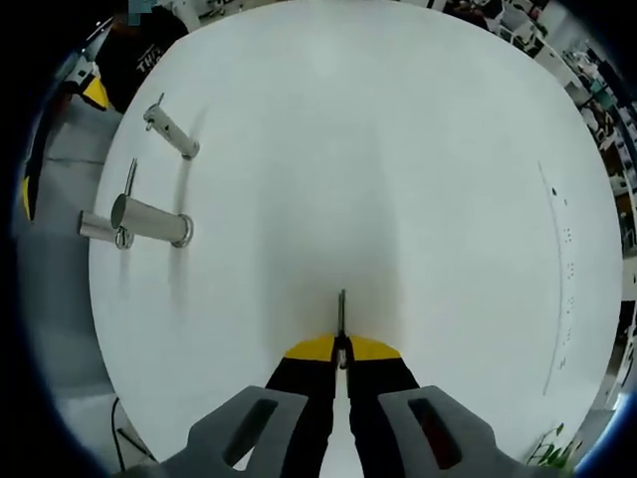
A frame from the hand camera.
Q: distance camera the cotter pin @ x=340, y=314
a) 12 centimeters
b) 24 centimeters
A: a
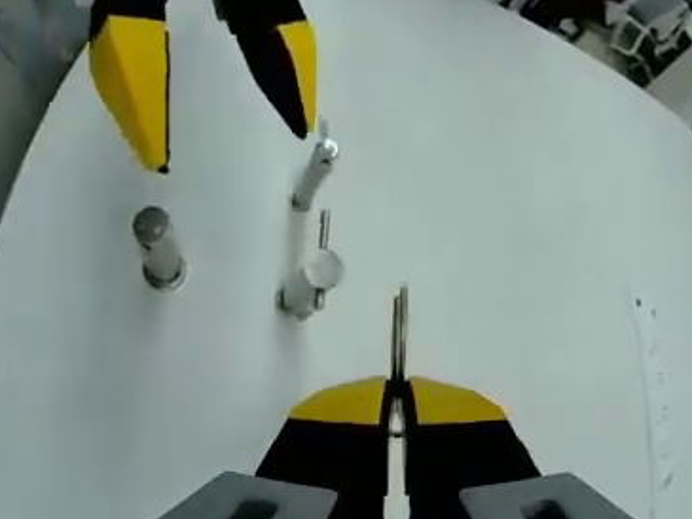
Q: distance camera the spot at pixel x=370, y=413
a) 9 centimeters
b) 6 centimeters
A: a
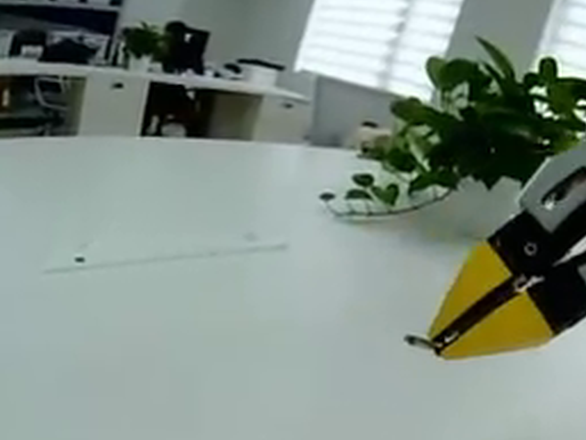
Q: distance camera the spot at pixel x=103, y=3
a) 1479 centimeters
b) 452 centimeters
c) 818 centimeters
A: b
